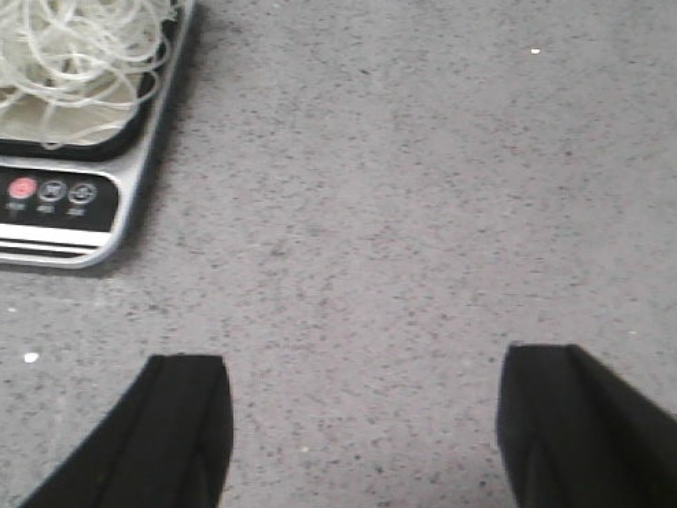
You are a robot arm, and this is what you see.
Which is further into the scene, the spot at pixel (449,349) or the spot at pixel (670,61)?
spot at pixel (670,61)

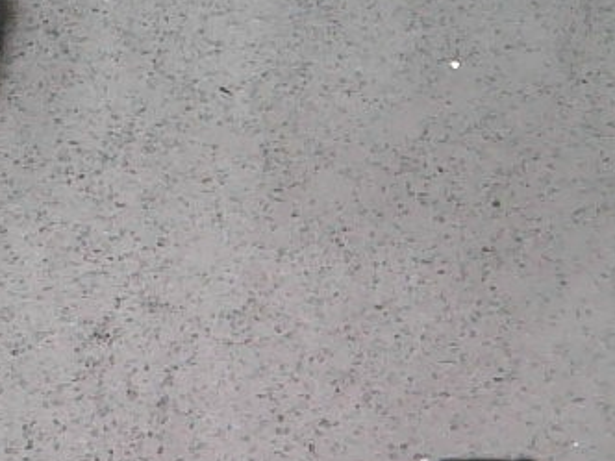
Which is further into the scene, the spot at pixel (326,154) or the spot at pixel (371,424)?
spot at pixel (326,154)

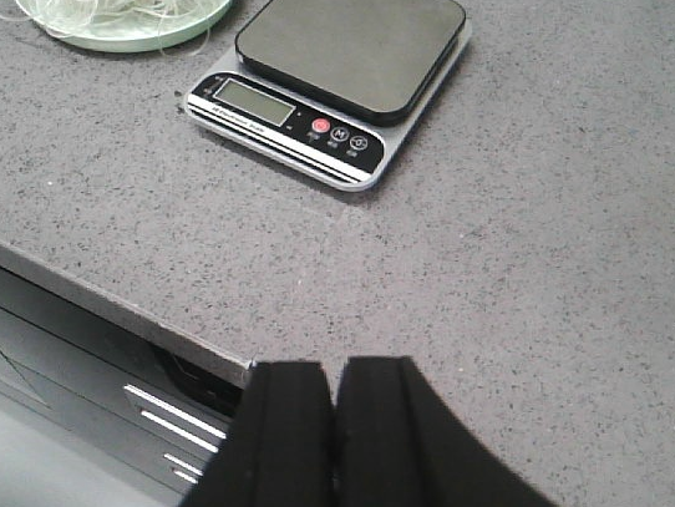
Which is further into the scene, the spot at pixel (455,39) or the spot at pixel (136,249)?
spot at pixel (455,39)

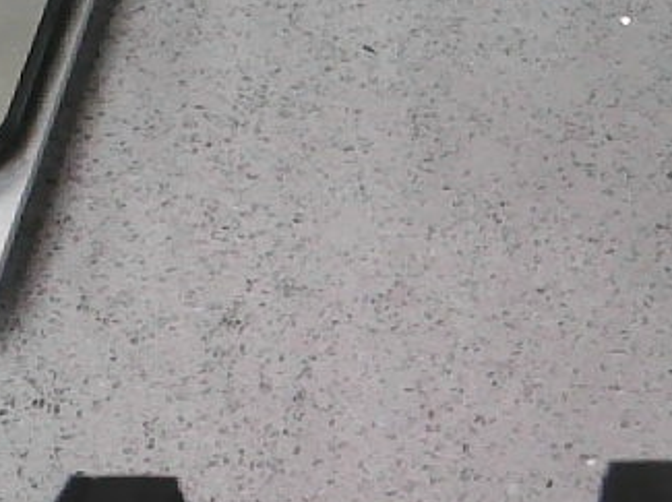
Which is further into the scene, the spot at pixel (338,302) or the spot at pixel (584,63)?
spot at pixel (584,63)

